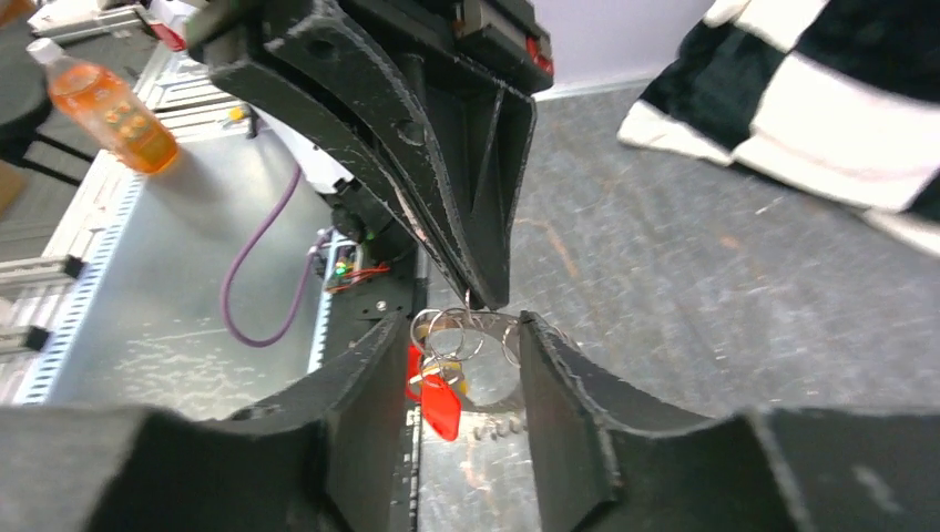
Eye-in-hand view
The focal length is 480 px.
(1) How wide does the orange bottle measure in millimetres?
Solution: 82
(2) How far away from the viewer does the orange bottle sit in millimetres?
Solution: 633
